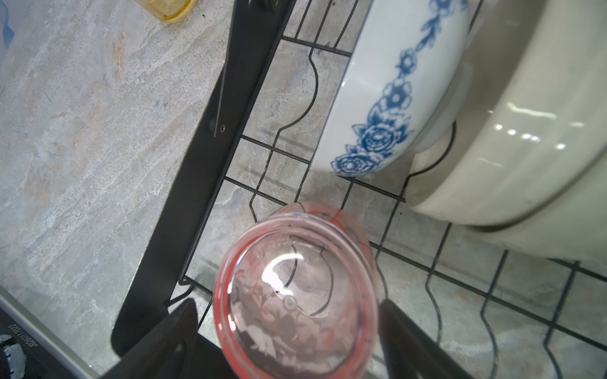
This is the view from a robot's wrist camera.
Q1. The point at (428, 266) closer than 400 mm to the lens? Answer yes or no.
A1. Yes.

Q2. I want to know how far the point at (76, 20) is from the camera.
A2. About 282 mm.

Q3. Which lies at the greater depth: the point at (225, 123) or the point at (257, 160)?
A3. The point at (257, 160).

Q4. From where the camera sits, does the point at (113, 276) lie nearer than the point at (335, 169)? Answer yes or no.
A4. No.

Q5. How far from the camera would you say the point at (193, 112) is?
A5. About 228 mm.

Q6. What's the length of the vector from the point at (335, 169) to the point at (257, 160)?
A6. About 109 mm.

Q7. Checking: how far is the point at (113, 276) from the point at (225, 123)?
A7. About 208 mm.

